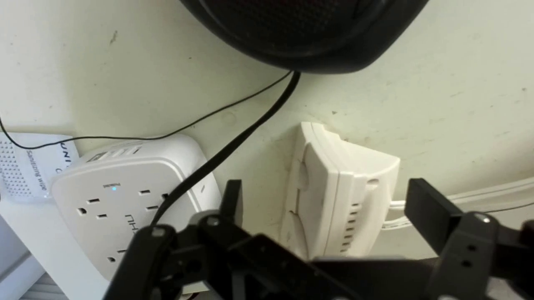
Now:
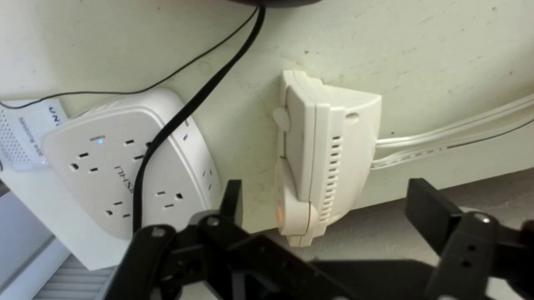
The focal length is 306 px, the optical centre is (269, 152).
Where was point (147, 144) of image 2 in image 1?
[164, 195]
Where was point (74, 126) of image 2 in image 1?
[88, 171]
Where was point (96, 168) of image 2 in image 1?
[105, 214]
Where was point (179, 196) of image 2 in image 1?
hidden
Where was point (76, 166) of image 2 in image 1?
[83, 211]
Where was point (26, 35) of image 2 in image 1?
[47, 72]
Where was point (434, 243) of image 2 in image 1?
on the gripper
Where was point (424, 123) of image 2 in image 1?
[445, 190]
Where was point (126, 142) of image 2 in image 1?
[141, 192]
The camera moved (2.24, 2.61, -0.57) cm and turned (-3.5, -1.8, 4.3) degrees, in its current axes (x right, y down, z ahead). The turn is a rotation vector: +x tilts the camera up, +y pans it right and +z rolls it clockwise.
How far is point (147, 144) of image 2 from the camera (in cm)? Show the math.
Match in image 1: (164, 195)
Lens distortion: small
With the camera's turn undone = (164, 195) rotated by (3.5, 1.8, -4.3) degrees = (178, 183)
Parallax in y = 183 - 144 = 39 px
Pixels from centre = 183 - 152 = 31 px
Depth = (focal length * move down - pixels from centre * move ahead) / parallax = (306 * 2.61 - 31 * (-0.57)) / 39 = (798.66 - (-17.67)) / 39 = 816.33 / 39 = 20.9 cm
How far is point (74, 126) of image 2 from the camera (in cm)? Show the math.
Match in image 1: (88, 171)
Lens distortion: small
With the camera's turn undone = (88, 171) rotated by (3.5, 1.8, -4.3) degrees = (102, 165)
Parallax in y = 165 - 126 = 39 px
Pixels from centre = 165 - 152 = 13 px
Depth = (focal length * move down - pixels from centre * move ahead) / parallax = (306 * 2.61 - 13 * (-0.57)) / 39 = (798.66 - (-7.41)) / 39 = 806.07 / 39 = 20.7 cm
